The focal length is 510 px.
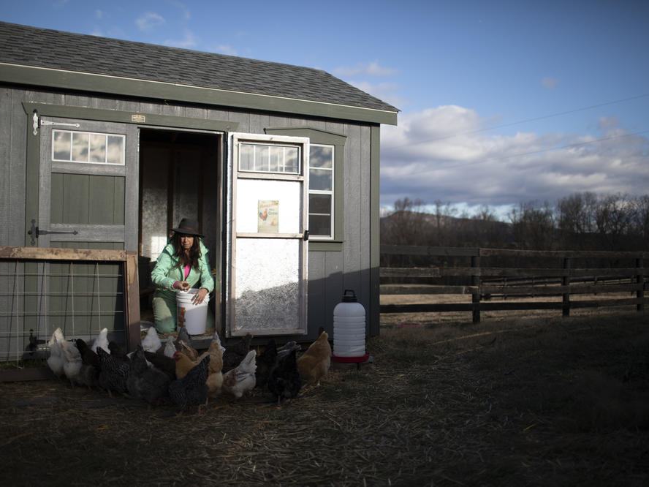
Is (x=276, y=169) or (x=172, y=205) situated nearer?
(x=276, y=169)

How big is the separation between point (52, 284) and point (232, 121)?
274 cm

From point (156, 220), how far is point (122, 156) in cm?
323

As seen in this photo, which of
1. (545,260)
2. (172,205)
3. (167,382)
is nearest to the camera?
(167,382)

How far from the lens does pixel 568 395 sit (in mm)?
4002

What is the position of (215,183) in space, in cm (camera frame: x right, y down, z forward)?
(-181, -101, 856)

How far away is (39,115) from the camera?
217 inches

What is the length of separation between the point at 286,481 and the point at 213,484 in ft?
1.33

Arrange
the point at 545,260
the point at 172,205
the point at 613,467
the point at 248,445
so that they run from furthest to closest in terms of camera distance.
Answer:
1. the point at 545,260
2. the point at 172,205
3. the point at 248,445
4. the point at 613,467

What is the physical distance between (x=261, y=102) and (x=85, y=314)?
3177mm

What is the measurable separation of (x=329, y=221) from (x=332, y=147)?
0.98 meters

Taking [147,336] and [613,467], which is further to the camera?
[147,336]

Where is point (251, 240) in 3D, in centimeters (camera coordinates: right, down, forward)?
(-87, -3, 610)

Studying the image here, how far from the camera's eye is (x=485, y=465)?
294 cm

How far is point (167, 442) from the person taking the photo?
346 cm

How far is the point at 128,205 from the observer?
578cm

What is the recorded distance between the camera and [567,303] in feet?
31.6

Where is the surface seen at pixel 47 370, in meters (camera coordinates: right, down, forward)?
(-2.74, 1.25, 5.09)

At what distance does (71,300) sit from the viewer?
5586mm

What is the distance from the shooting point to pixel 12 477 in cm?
283

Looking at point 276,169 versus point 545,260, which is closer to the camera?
point 276,169

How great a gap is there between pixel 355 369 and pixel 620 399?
2.68 metres

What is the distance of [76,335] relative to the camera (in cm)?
559
